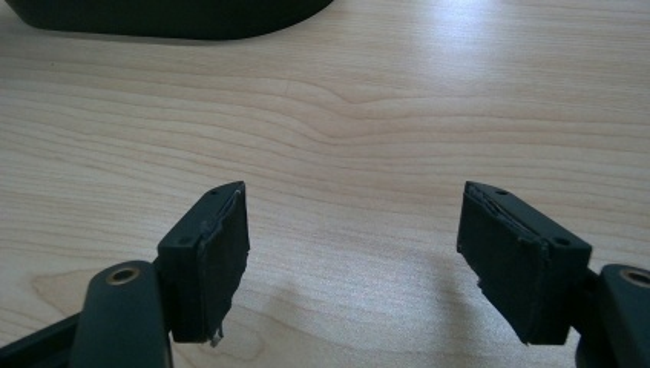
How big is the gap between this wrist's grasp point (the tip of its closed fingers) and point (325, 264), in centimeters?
2.9

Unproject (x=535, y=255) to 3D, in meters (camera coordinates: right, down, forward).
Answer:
(0.043, 0.015, 0.067)

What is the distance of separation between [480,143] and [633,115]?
0.07 m

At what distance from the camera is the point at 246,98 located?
0.18m

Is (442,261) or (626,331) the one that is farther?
(442,261)

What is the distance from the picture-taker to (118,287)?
61 mm

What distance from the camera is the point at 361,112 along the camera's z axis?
16.8 cm

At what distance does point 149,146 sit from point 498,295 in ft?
0.55

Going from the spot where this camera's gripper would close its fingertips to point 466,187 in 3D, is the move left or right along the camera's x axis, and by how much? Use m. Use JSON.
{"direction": "right", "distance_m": 0.032}

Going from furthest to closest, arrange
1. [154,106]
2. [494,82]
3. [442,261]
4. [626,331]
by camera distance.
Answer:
1. [154,106]
2. [494,82]
3. [442,261]
4. [626,331]

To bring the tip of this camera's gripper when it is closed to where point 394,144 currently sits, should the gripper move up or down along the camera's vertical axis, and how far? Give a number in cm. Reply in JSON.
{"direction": "up", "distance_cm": 2.4}

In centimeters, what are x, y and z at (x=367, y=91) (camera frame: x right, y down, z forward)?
(2.3, -4.9, 17.6)

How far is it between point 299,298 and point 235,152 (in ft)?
0.26

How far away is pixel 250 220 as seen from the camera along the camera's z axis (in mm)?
140

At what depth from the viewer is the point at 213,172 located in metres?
0.16

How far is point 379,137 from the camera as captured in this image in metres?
0.16

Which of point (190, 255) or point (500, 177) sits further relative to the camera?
point (500, 177)

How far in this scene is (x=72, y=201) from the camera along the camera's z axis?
0.16 meters

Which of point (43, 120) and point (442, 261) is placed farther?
point (43, 120)

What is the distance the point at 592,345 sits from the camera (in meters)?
0.06

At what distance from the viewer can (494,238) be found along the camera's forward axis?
8.1cm

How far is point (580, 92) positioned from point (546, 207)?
0.07 metres

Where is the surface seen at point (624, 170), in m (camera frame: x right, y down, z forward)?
(0.120, -0.005, 0.133)

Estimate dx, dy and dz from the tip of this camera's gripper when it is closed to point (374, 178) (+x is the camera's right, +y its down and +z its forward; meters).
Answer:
(0.013, -0.009, 0.032)

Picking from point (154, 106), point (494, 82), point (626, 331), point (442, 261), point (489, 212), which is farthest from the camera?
point (154, 106)

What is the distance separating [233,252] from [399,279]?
0.206 feet

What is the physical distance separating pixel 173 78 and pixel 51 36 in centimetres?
13.7
